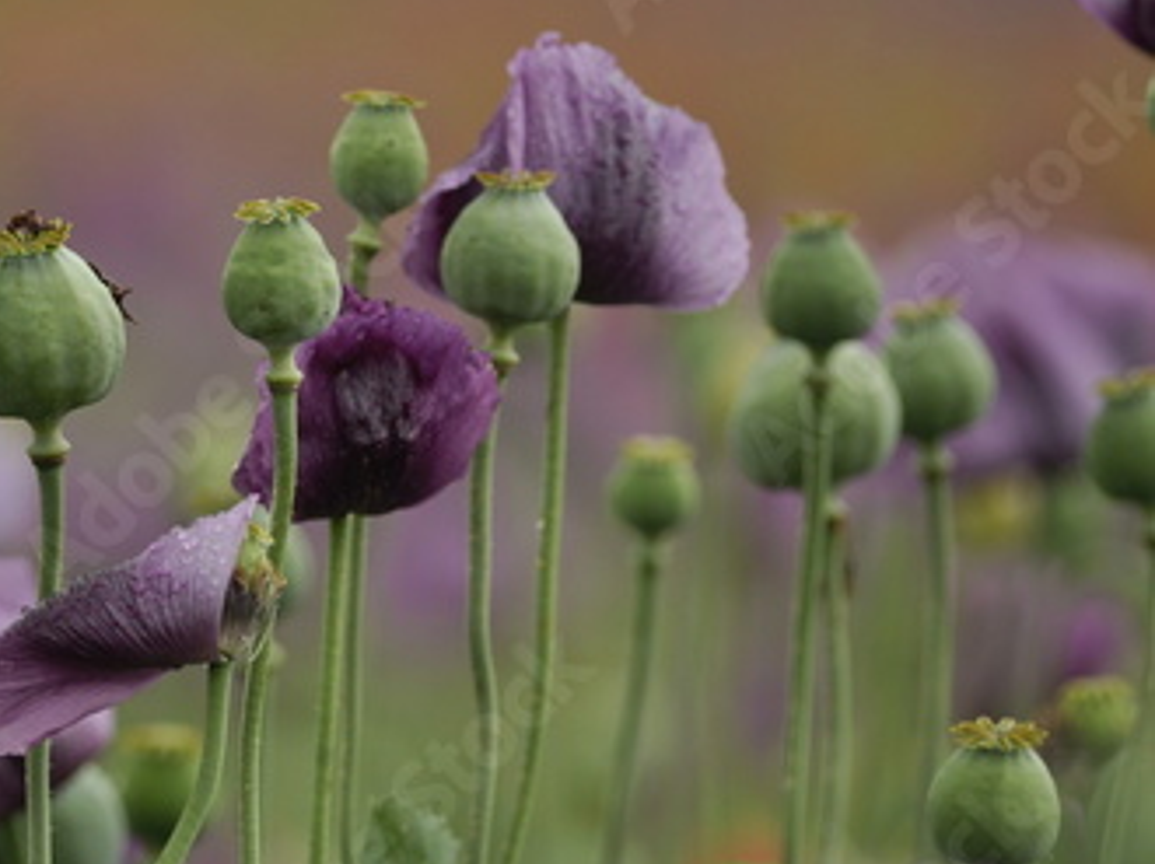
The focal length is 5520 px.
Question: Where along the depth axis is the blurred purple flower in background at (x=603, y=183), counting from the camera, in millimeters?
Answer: About 1292 millimeters

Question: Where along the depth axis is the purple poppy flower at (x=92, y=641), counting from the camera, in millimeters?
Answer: About 1134 millimeters

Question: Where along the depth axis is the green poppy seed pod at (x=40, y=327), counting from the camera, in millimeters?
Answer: About 1137 millimeters

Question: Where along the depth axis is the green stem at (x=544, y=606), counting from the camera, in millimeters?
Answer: About 1253 millimeters

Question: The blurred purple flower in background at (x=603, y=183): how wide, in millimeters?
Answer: About 68 millimeters

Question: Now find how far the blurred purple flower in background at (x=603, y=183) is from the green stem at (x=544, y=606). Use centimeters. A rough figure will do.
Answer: About 11 centimeters

